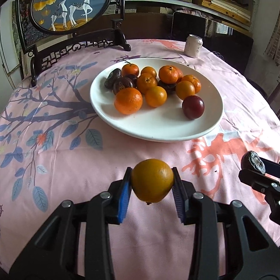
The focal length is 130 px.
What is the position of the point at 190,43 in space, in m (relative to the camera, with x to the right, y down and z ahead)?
(0.179, -0.357, 0.368)

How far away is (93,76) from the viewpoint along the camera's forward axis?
0.969 ft

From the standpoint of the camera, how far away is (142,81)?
0.22 metres

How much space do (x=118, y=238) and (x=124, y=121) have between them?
164 millimetres

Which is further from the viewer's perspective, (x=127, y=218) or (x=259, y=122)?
(x=259, y=122)

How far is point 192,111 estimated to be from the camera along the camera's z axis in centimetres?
19.6

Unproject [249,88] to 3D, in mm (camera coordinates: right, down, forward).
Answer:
(359, -168, 299)

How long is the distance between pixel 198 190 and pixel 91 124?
19.1 cm

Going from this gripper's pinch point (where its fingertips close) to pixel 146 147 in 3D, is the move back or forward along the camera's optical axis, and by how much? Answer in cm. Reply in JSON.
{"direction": "forward", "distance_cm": 5.8}

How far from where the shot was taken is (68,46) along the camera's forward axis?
13.43 inches

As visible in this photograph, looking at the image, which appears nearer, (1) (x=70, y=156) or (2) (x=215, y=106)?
(1) (x=70, y=156)

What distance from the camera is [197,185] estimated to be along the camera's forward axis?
15.8 centimetres

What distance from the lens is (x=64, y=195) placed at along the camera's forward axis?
14.5 cm

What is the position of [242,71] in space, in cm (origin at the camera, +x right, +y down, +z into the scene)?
(117.4, -79.4, 102.6)

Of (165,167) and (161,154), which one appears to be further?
(161,154)

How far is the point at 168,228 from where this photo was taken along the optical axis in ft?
0.42

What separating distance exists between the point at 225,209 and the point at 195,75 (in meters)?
0.30

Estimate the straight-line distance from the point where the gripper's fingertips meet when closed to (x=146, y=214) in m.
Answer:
0.06

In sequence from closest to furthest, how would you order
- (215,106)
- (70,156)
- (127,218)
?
(127,218)
(70,156)
(215,106)

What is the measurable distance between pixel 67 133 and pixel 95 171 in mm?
88

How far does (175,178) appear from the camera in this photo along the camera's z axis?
3.90 inches

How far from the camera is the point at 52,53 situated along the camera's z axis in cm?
32.5

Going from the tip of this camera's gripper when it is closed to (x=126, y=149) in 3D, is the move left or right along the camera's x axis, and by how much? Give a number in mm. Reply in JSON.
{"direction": "left", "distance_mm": 30}

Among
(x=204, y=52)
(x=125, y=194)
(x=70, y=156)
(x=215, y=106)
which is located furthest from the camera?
(x=204, y=52)

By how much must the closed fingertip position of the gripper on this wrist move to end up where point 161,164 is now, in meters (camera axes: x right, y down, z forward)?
(0.006, -0.012, -0.028)

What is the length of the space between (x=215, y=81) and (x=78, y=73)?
0.39m

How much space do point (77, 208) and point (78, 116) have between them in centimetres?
18.5
